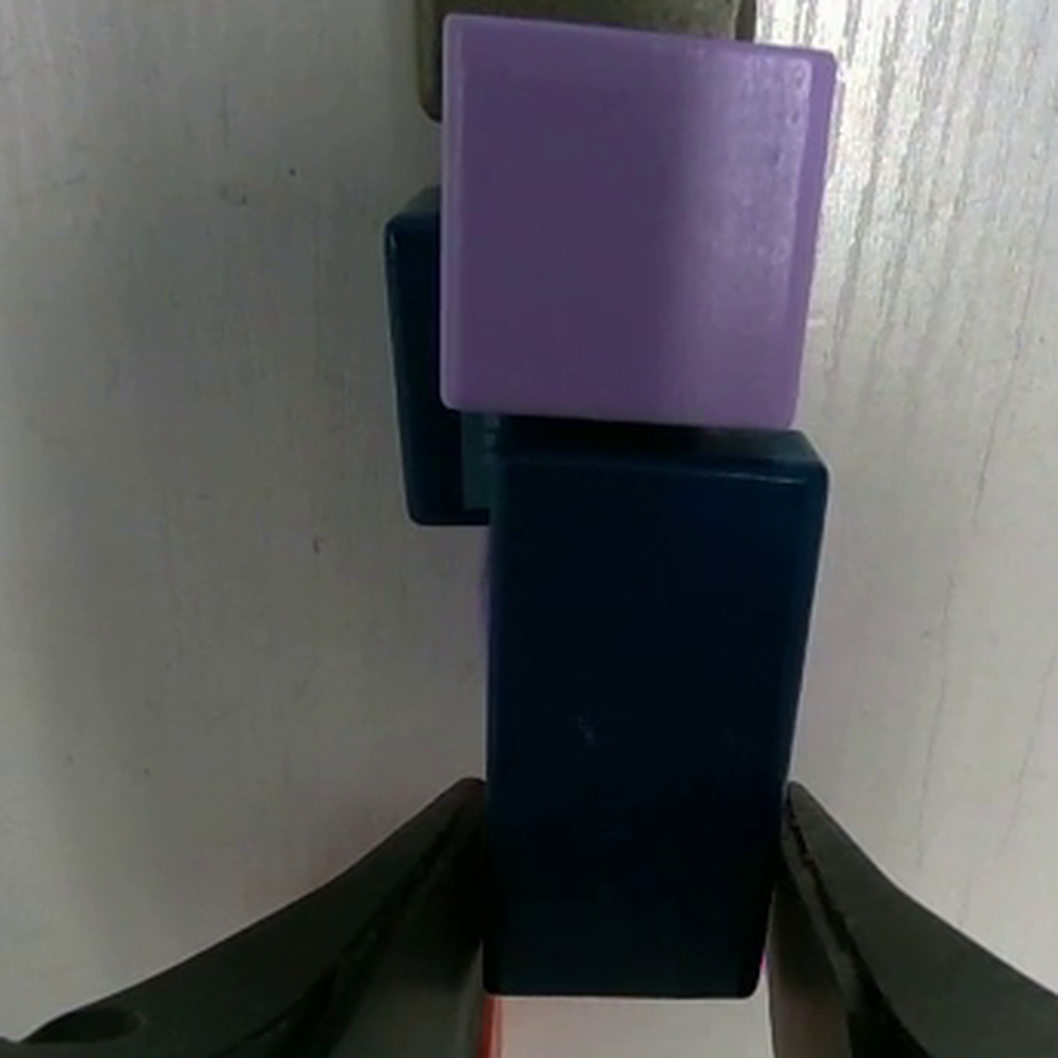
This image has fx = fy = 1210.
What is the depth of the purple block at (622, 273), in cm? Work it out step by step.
Physical size: about 2.9 cm
Opposite edges: (610, 419), (642, 36)
Apparent size = sqrt((642 - 610)^2 + (419 - 36)^2) = 384 px
Distance from the camera = focal length * physical size / apparent size = 1210 * 2.9 / 384 = 9.1 cm
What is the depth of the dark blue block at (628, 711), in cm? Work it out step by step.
Physical size: about 2.9 cm
Opposite edges: (490, 705), (791, 719)
Apparent size = sqrt((791 - 490)^2 + (719 - 705)^2) = 301 px
Distance from the camera = focal length * physical size / apparent size = 1210 * 2.9 / 301 = 11.7 cm
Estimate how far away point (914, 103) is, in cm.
13.3
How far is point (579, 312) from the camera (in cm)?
9.8
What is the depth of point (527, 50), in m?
0.090
